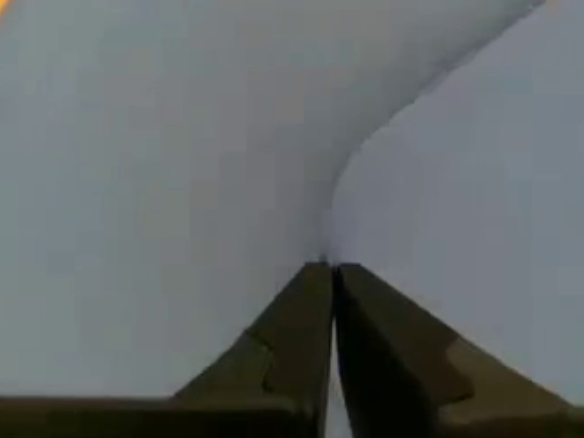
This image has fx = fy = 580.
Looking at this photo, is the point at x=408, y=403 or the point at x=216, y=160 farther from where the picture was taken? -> The point at x=216, y=160
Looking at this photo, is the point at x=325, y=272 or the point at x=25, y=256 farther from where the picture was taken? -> The point at x=25, y=256
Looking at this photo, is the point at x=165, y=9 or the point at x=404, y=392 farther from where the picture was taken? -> The point at x=165, y=9
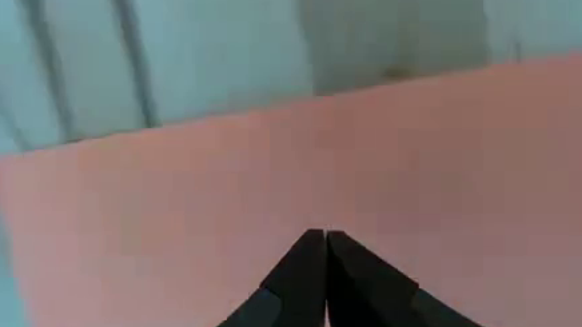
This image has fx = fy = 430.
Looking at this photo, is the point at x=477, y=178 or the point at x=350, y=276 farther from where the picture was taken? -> The point at x=477, y=178
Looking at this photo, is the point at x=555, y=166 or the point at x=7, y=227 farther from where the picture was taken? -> The point at x=7, y=227
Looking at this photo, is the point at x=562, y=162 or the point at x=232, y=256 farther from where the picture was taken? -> The point at x=232, y=256
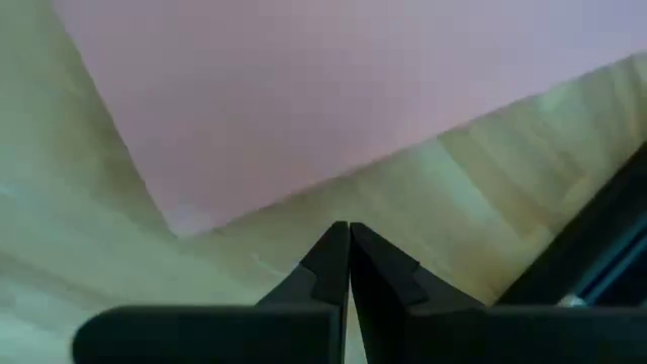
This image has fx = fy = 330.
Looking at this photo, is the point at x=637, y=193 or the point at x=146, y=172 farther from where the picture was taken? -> The point at x=637, y=193
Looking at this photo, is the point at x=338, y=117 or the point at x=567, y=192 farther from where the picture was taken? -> The point at x=567, y=192
